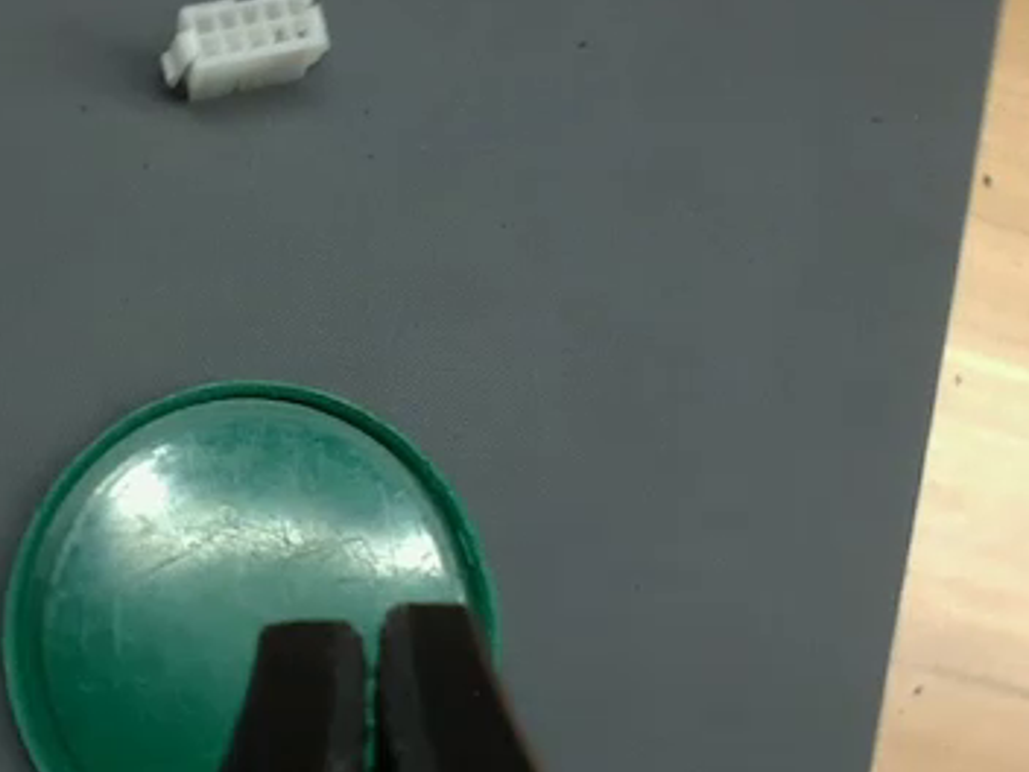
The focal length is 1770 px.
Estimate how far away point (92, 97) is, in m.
0.329
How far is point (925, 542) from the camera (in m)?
0.334
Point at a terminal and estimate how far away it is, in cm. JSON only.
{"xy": [247, 45], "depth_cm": 31.2}
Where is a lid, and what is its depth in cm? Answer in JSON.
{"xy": [197, 571], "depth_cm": 31.1}
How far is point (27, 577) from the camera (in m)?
0.306
